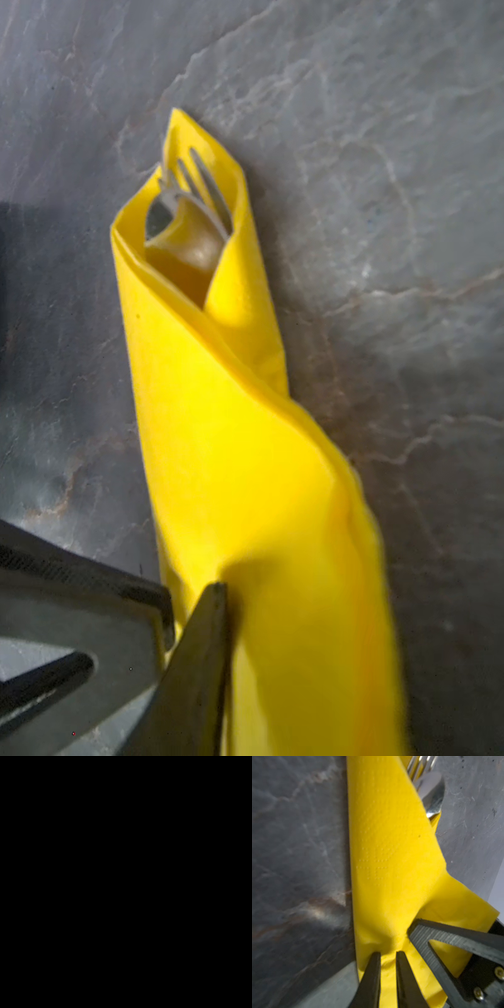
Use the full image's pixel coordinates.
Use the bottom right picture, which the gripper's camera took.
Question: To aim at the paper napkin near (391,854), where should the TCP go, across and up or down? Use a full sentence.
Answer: Aiming the tool tip at the paper napkin near (391,854) without moving forward requires 0.2 inches right and 2.6 inches up.

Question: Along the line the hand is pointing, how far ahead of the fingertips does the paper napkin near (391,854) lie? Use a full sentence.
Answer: Along the gripper's pointing direction, the paper napkin near (391,854) lies ahead of the fingertips by 0.4 inches.

